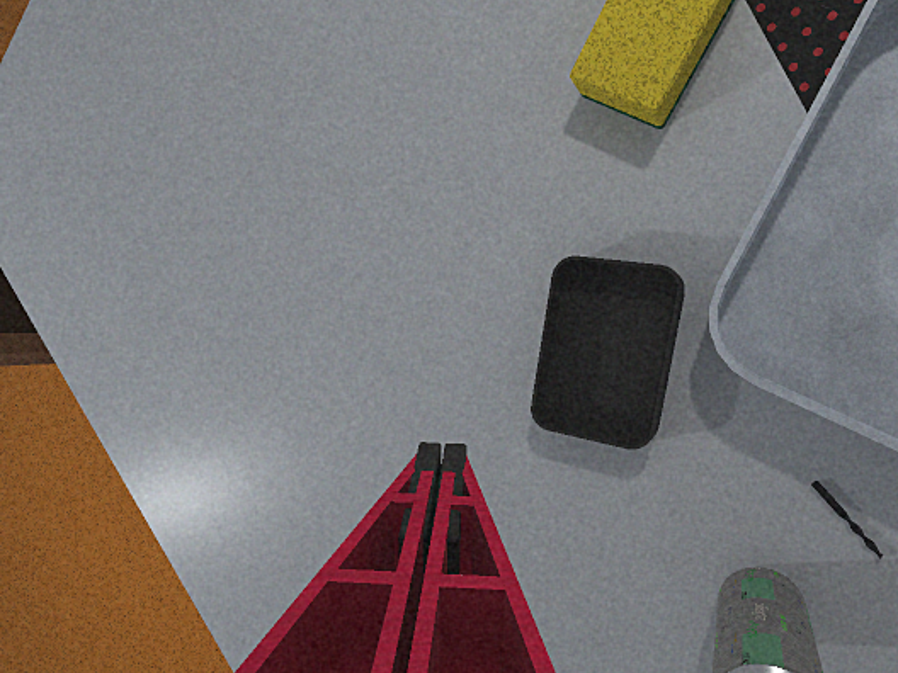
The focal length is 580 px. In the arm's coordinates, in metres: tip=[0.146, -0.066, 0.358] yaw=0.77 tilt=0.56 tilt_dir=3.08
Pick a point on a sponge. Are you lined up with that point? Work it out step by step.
Sponge: at (660, 19)
Where the gripper would land: (639, 380)
Offset right in the picture ≈ 0.003 m
Offset up in the picture ≈ 0.226 m
Picture right, in the arm's axes = (cos(yaw), sin(yaw)) = (cos(0.77), sin(0.77)) = (0.718, 0.696)
Picture up, in the arm's axes = (-sin(yaw), cos(yaw)) = (-0.696, 0.718)
Move = offset right · picture right + offset up · picture up = 0.003 · (0.718, 0.696) + 0.226 · (-0.696, 0.718) = (-0.155, 0.164) m
New position = tip + move = (0.146, -0.066) + (-0.155, 0.164) = (-0.009, 0.098) m
Length of the move = √((-0.155)² + 0.164²) = 0.226 m
Lined up (within 0.02 m)? 0.226 ≥ 0.02, so no
